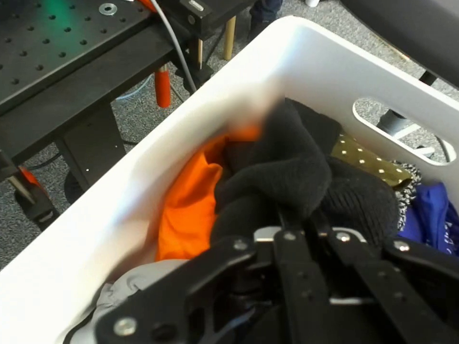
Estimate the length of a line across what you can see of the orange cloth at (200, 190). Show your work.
Actual span ≈ 12.6 cm
Edge pixels: (170, 259), (225, 136)
Apparent span = √((225 − 170)² + (259 − 136)²) = 135 px
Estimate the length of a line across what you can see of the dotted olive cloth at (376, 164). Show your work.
Actual span ≈ 7.0 cm
Edge pixels: (335, 143), (408, 181)
Apparent span = √((408 − 335)² + (181 − 143)²) = 82 px
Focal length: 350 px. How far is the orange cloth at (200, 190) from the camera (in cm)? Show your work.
Distance from the camera = focal length × actual span ÷ apparent span = 350 × 12.6 ÷ 135 = 32.7 cm
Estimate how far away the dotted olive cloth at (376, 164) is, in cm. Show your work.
Distance from the camera = focal length × actual span ÷ apparent span = 350 × 7.0 ÷ 82 = 29.9 cm
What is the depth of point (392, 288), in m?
0.092
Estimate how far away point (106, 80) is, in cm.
35.2
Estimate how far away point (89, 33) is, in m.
0.365
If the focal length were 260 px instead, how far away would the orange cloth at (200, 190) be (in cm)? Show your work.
Distance from the camera = focal length × actual span ÷ apparent span = 260 × 12.6 ÷ 135 = 24.3 cm
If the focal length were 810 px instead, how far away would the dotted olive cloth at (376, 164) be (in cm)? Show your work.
Distance from the camera = focal length × actual span ÷ apparent span = 810 × 7.0 ÷ 82 = 69.1 cm
